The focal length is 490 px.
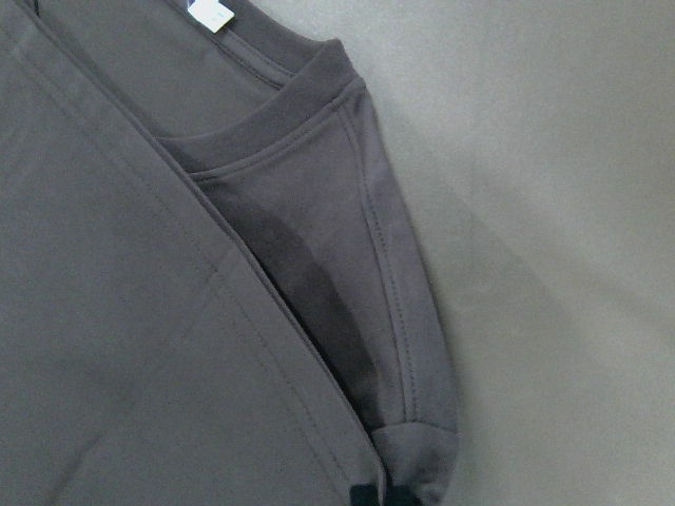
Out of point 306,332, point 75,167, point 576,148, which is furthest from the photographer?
point 75,167

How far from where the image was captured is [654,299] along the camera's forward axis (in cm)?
18.1

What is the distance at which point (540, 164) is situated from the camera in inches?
7.46

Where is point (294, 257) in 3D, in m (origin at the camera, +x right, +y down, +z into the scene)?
(-0.019, 0.003, 0.215)

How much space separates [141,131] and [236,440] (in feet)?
0.50

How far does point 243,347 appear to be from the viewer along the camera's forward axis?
214 mm

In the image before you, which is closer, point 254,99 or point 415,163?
point 415,163

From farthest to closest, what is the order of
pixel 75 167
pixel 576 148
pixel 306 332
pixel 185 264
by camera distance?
pixel 75 167 → pixel 185 264 → pixel 306 332 → pixel 576 148

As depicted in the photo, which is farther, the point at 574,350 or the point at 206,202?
the point at 206,202

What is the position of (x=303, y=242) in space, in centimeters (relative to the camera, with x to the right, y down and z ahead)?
(-1.6, -0.4, 21.4)

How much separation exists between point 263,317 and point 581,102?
0.506ft

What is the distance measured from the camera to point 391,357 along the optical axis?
0.19m

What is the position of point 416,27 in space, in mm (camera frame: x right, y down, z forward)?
(32, -91, 199)

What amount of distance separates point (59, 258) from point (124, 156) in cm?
6.5

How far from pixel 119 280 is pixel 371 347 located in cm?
13.2

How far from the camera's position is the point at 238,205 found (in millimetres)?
223

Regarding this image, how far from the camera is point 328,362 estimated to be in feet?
0.67

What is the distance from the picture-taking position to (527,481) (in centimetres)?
19.1

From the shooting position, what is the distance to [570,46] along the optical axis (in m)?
0.19

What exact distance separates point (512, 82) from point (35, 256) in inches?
9.69

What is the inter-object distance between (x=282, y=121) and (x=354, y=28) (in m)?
0.05

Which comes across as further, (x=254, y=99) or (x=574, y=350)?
(x=254, y=99)

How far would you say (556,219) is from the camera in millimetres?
188
